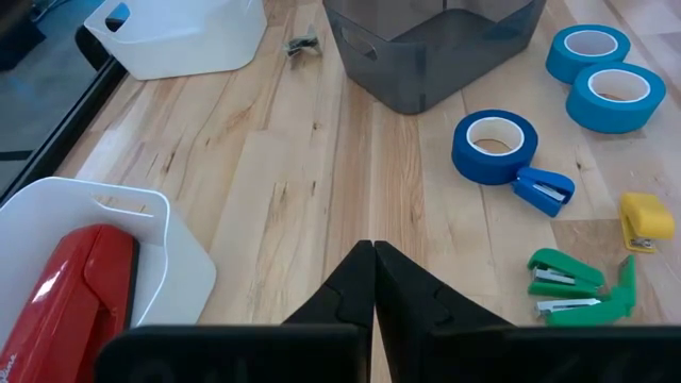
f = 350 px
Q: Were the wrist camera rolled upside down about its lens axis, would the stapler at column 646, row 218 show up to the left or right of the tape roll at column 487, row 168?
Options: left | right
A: left
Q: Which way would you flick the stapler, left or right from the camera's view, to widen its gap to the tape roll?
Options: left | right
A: right
